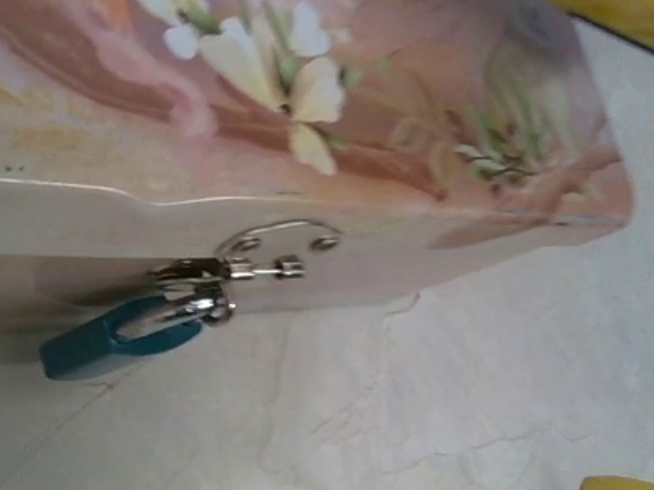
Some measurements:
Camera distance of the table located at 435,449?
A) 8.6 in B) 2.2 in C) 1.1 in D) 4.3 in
A)
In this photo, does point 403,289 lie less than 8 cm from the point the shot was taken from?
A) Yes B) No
B)
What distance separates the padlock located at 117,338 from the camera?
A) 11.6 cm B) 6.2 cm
A)
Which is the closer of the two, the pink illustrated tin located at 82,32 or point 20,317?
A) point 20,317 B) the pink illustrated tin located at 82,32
B)
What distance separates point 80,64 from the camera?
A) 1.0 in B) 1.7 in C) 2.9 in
C)
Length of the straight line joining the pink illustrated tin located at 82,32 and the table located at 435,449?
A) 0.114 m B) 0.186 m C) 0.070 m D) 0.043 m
B)
